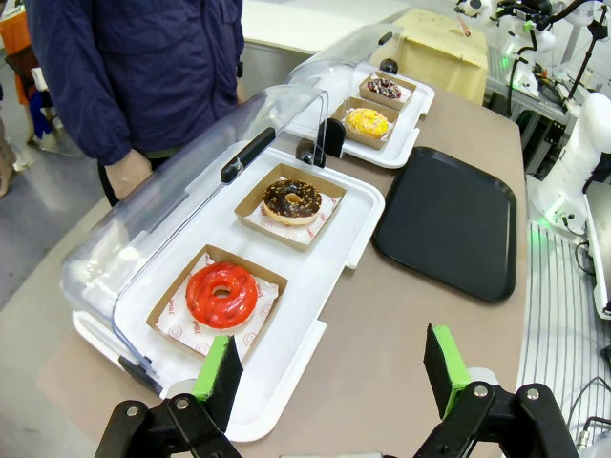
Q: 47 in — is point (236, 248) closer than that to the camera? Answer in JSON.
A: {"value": true}
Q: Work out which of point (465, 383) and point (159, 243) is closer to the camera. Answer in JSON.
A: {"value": "point (465, 383)"}
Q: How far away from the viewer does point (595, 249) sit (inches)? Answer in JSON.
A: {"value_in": 28.2}
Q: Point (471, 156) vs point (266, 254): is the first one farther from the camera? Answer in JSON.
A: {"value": true}
